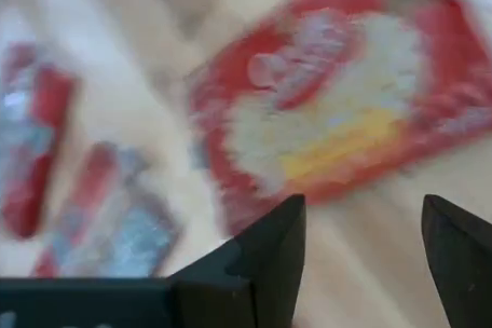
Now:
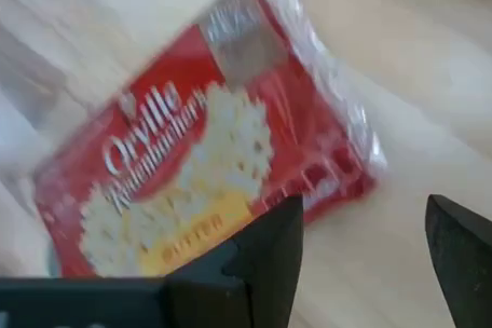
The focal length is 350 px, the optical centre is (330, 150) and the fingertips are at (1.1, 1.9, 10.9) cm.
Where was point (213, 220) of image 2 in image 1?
[355, 134]
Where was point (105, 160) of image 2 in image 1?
[255, 71]
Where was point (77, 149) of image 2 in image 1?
[228, 58]
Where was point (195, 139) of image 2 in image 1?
[346, 60]
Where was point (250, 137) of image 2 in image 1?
[400, 62]
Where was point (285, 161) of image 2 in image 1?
[432, 86]
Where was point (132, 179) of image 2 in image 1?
[279, 91]
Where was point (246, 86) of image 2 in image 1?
[402, 15]
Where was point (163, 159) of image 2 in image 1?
[311, 75]
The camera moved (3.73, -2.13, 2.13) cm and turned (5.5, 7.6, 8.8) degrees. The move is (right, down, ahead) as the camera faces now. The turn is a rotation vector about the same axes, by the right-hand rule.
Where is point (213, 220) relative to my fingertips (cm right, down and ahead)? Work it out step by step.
In image 1: (355, 134)
Lens distortion: small
Corrected for the turn = (355, 134) rotated by (-5.5, -7.6, -8.8) degrees = (308, 167)
Shift in x = 308 - 213 = 95 px
Pixels from centre = 308 - 330 = -22 px
Depth = (focal length * move right - pixels from centre * move ahead) / shift = (350 * 3.73 - (-22) * 2.13) / 95 = (1305.5 - (-46.86)) / 95 = 1352.36 / 95 = 14.2 cm
Right of the camera = (x - centre x) * depth / focal length = (213 - 330) * 14.2 / 350 = -4.7 cm
Down from the camera = (y - centre y) * depth / focal length = (220 - 150) * 14.2 / 350 = 2.8 cm
From the fingertips = (right, down, depth) - fingertips = (-4.7, 2.8, 14.2) - (1.1, 1.9, 10.9) = (-5.8, 0.9, 3.3) cm
If I closed now, would that point be between the fingertips? no
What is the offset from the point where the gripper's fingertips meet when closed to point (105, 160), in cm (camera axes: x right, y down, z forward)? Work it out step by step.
In image 1: (255, 71)
Lens distortion: small
Corrected for the turn = (255, 71) rotated by (-5.5, -7.6, -8.8) degrees = (197, 119)
Shift in x = 197 - 105 = 92 px
Pixels from centre = 197 - 330 = -133 px
Depth = (focal length * move right - pixels from centre * move ahead) / shift = (350 * 3.73 - (-133) * 2.13) / 92 = (1305.5 - (-283.29)) / 92 = 1588.79 / 92 = 17.3 cm
Right of the camera = (x - centre x) * depth / focal length = (105 - 330) * 17.3 / 350 = -11.1 cm
Down from the camera = (y - centre y) * depth / focal length = (160 - 150) * 17.3 / 350 = 0.5 cm
From the fingertips = (right, down, depth) - fingertips = (-11.1, 0.5, 17.3) - (1.1, 1.9, 10.9) = (-12.2, -1.4, 6.4) cm
If I closed now, would that point be between the fingertips? no
